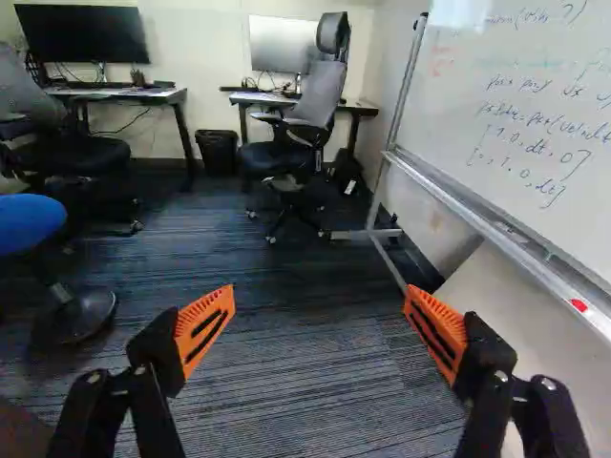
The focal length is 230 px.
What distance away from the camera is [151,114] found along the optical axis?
7.129ft

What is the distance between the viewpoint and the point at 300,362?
100.9cm

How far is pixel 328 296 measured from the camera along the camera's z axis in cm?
130.6

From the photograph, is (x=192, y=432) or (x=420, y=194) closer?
(x=192, y=432)

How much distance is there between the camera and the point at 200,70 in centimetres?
200.0

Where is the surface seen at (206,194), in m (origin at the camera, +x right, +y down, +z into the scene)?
(-1.000, -0.415, 2.111)

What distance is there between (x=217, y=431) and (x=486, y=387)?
1.024m

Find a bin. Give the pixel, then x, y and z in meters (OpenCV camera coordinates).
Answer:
[218,152], at (-0.967, -0.872, 2.281)

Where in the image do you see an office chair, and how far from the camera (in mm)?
(305,106), 1409 mm

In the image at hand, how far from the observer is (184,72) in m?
1.991

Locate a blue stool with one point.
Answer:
(31, 224)

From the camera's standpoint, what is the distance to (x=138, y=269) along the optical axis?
1326mm

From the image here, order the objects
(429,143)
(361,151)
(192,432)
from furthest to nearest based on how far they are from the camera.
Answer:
1. (361,151)
2. (429,143)
3. (192,432)

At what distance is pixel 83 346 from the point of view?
0.951 metres

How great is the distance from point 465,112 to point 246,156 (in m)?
1.130

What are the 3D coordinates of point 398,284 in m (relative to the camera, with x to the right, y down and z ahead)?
(0.498, 0.273, 1.344)

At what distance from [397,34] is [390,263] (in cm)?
168.6

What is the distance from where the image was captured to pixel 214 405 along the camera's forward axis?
0.856 meters

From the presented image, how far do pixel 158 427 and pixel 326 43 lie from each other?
64.12 inches

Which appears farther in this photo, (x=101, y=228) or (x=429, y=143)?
(x=101, y=228)
